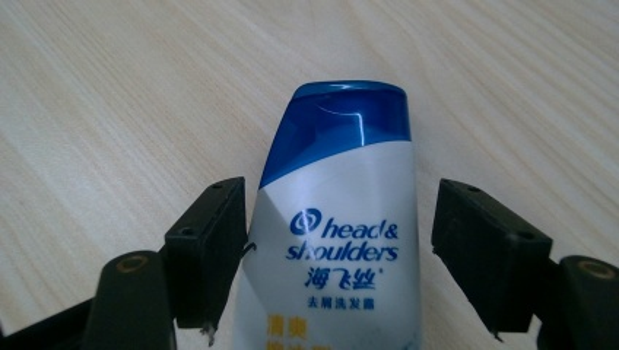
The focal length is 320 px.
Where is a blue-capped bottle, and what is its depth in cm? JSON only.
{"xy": [327, 295], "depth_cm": 8.8}
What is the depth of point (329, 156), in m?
0.10
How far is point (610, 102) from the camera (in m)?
0.14
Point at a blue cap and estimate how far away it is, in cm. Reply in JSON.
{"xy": [345, 115], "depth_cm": 9.9}
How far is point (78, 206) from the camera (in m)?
0.13
